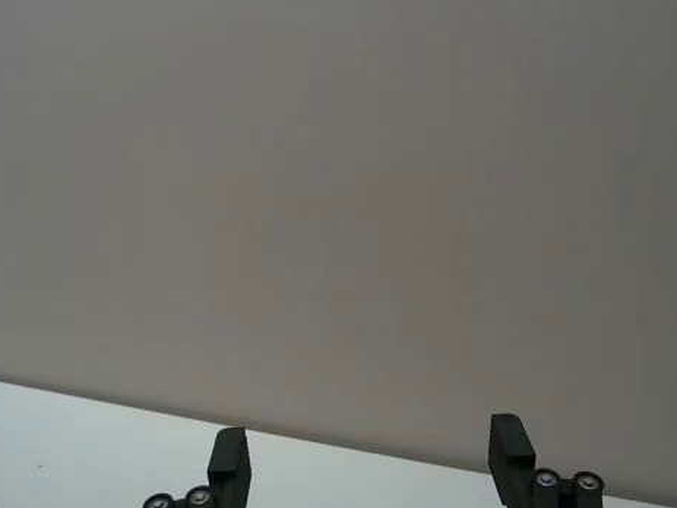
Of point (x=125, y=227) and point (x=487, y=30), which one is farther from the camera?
point (x=125, y=227)

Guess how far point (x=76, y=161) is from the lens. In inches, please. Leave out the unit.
17

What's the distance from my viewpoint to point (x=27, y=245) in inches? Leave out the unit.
19

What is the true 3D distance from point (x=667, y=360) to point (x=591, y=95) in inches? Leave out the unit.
7

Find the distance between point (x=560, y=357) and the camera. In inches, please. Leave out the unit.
15

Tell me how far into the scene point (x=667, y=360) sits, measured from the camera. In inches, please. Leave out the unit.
14

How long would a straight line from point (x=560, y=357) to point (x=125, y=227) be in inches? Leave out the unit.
13

